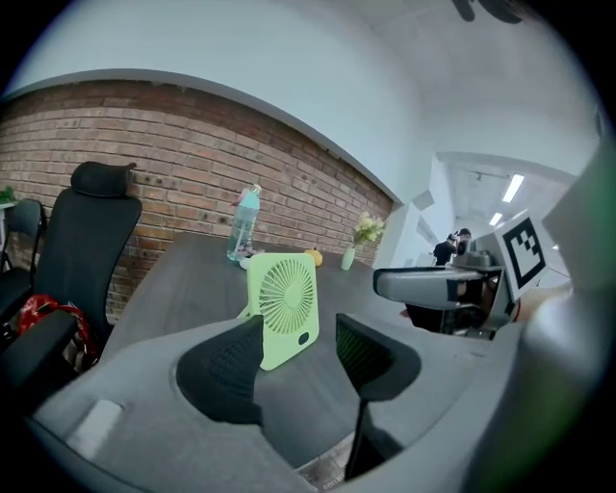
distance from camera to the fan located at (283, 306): 19.8 cm.
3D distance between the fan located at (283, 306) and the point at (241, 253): 29.5 cm.
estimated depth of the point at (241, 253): 43.2 cm.
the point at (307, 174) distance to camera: 84.3 cm.
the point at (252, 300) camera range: 16.6 cm.
